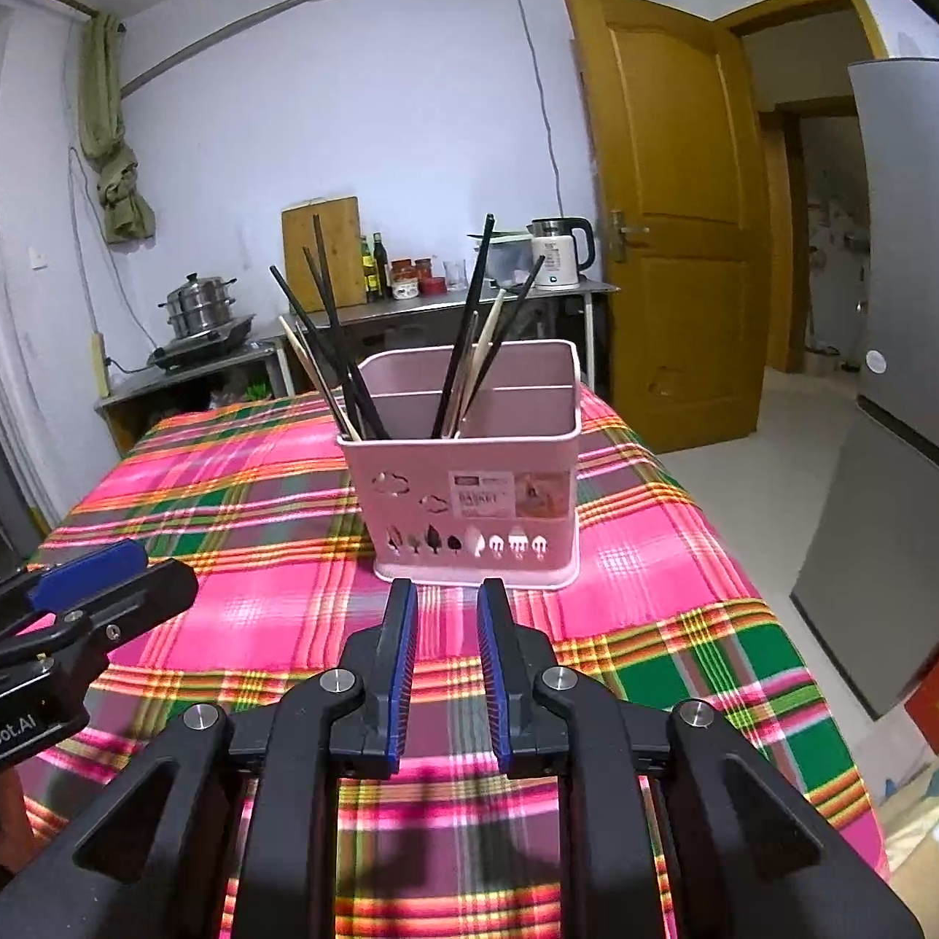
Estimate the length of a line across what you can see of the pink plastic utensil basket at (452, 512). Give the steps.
True span ≈ 13.6 cm
Opposite edges: (346, 461), (575, 464)
Span in the image = √((575 - 346)² + (464 - 461)²) = 229 px
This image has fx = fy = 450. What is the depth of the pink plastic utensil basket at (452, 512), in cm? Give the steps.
Depth = focal length · true span / span in the image = 450 · 13.6 / 229 = 26.7 cm
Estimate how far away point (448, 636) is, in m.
0.26
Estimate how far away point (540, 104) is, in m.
1.30
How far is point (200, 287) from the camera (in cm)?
127.8
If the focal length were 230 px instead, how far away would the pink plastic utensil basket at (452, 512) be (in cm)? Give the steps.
Depth = focal length · true span / span in the image = 230 · 13.6 / 229 = 13.7 cm
